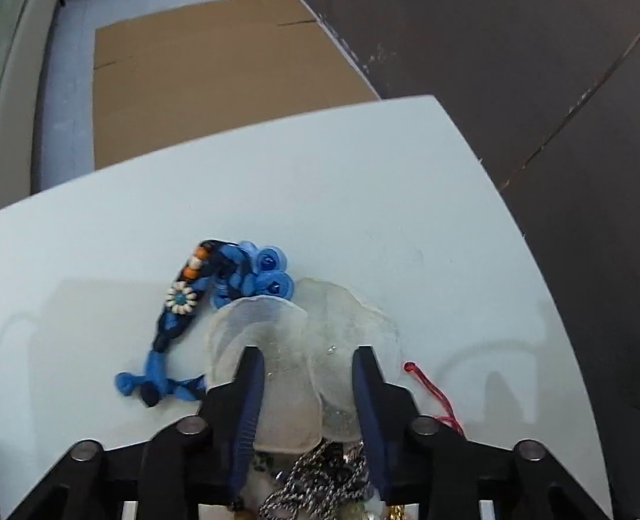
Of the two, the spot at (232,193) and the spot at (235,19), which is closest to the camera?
The spot at (232,193), I think.
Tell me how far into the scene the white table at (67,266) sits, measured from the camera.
Estimated at 14.9 cm.
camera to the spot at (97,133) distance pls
68.4 cm from the camera.
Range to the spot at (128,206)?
It's 16.6 cm away.
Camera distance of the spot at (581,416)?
15.9 cm, roughly.
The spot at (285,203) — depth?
Looks like 18.0 cm.
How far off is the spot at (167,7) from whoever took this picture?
Close to 89.9 cm.
